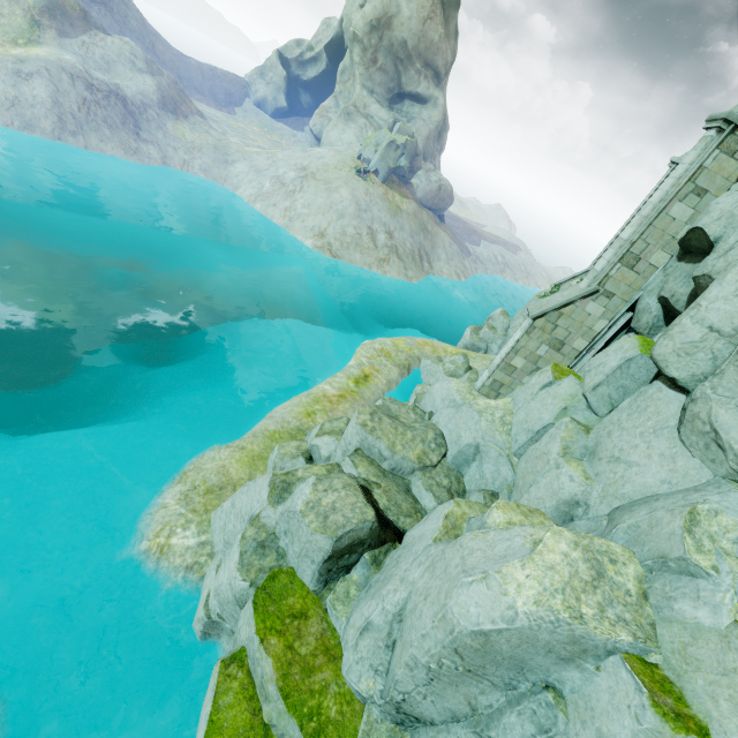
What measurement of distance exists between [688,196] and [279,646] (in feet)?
49.4

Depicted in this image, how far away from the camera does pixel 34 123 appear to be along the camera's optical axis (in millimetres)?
27766

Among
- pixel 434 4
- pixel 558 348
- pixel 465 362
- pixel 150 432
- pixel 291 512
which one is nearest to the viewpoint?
pixel 291 512

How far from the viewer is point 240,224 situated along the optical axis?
116ft

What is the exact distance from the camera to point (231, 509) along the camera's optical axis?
10.8 metres

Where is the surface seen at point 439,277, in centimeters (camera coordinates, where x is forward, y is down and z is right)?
(4528, -1125, 870)

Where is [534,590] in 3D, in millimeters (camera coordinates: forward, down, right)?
(5250, 3158, 2354)

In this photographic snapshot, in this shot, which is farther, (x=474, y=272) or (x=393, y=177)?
(x=474, y=272)

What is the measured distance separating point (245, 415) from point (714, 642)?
15885mm

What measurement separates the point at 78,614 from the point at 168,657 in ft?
8.39

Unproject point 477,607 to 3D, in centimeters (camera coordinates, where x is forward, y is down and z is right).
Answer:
(536, 346, 158)

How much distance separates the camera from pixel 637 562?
6.10m

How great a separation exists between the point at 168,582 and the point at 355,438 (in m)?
6.59

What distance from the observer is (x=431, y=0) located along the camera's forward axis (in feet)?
134

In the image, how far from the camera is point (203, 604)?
958 centimetres

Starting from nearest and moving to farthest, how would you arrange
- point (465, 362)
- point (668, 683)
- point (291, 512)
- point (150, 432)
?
point (668, 683), point (291, 512), point (150, 432), point (465, 362)

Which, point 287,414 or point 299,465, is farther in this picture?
point 287,414

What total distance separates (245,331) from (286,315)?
28.7ft

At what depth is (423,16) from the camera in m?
41.2

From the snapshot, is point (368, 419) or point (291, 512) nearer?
point (291, 512)

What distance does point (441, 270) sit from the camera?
45969 mm

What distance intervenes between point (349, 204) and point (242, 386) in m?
25.4

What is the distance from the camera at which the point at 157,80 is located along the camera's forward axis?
36.7m
